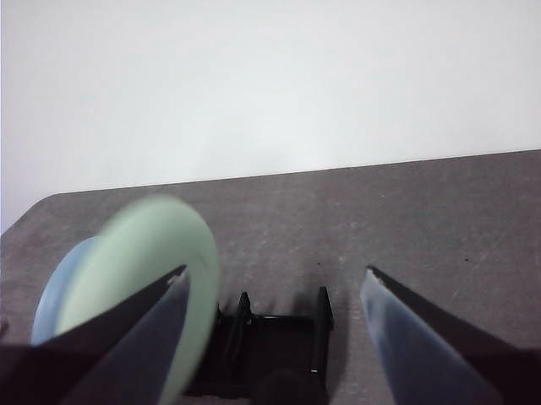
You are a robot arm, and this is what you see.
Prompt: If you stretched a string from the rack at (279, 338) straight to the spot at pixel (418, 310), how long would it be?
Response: approx. 47 centimeters

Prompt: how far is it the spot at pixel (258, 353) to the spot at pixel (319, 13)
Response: approx. 59 centimeters

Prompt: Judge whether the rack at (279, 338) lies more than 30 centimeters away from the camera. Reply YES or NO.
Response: YES

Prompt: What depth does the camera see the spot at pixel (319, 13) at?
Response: approx. 70 centimeters

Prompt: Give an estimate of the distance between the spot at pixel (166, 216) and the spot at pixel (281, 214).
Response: approx. 40 centimeters

